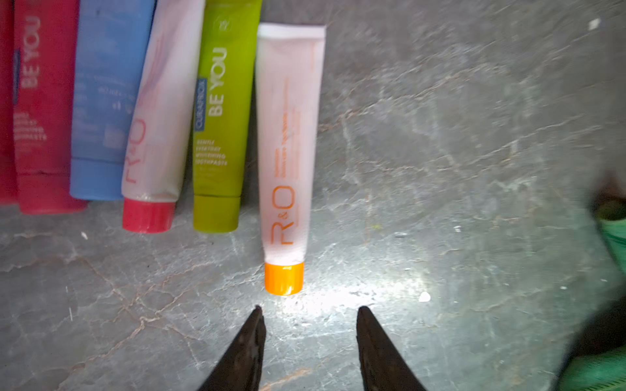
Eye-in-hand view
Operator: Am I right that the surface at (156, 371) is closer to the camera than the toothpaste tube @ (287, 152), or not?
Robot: nope
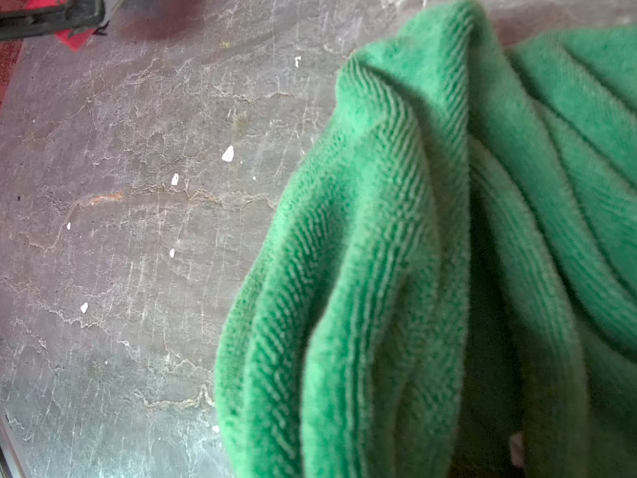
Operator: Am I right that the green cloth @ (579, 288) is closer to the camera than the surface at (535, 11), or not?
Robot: yep
